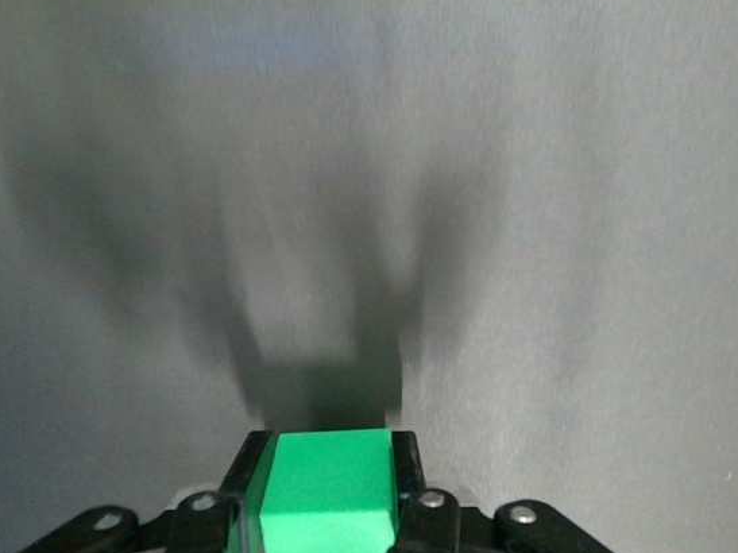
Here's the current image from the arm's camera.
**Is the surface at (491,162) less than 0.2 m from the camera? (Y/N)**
Y

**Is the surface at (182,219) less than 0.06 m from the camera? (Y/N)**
N

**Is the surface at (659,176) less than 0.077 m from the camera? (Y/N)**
N

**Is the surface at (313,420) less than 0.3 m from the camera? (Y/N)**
Y

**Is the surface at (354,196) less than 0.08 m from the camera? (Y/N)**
N

